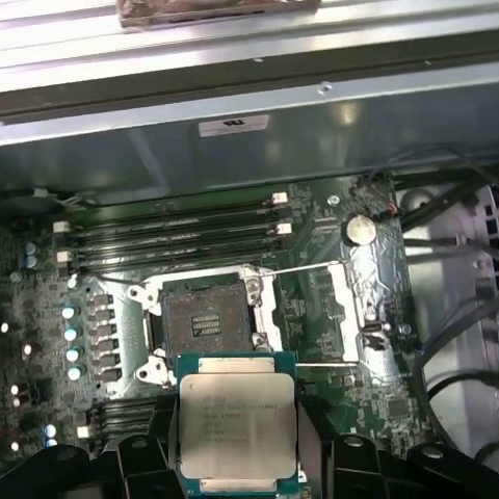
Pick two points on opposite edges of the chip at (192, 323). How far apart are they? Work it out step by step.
Physical size ≈ 5.9 cm
Edge pixels: (162, 327), (249, 316)
Size in pixels = sqrt((249 - 162)^2 + (327 - 316)^2) = 88 px
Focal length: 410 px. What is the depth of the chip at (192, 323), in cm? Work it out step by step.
Distance = focal length * physical size / size in pixels = 410 * 5.9 / 88 = 27.5 cm
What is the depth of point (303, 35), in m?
0.314
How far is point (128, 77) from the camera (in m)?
0.143
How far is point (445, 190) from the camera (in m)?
0.303
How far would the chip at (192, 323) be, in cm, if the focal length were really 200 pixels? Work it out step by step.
Distance = focal length * physical size / size in pixels = 200 * 5.9 / 88 = 13.4 cm
